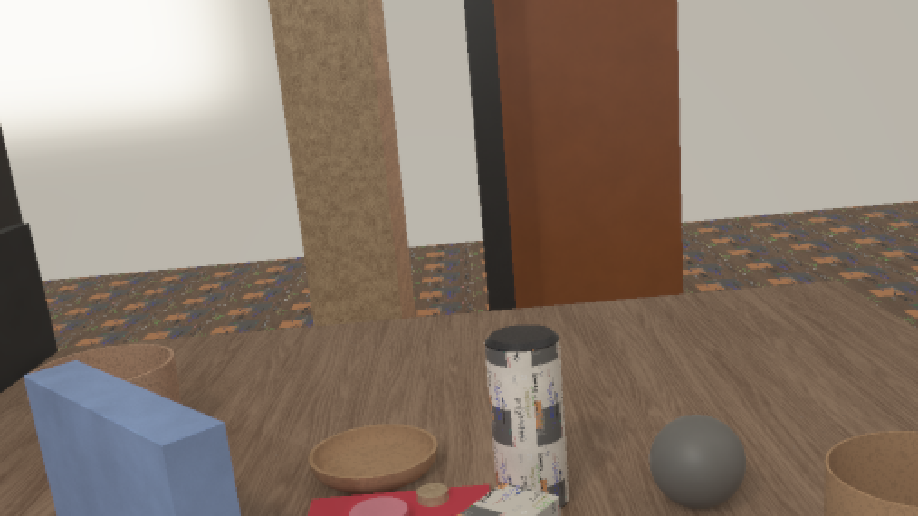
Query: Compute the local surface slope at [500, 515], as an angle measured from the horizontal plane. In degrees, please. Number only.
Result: 0
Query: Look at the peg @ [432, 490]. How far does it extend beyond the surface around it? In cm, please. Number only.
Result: 0.7
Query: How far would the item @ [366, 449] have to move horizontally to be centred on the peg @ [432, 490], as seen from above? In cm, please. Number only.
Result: 9.1
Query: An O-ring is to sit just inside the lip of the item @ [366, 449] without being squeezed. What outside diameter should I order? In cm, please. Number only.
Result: 10.1
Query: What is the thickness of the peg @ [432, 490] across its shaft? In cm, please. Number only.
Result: 2.4
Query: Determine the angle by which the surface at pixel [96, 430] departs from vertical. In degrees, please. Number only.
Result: 0
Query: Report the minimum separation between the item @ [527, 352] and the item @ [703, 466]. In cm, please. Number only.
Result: 5.9
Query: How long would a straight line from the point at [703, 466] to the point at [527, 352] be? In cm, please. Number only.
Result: 14.2
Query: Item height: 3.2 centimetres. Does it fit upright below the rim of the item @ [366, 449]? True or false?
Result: False
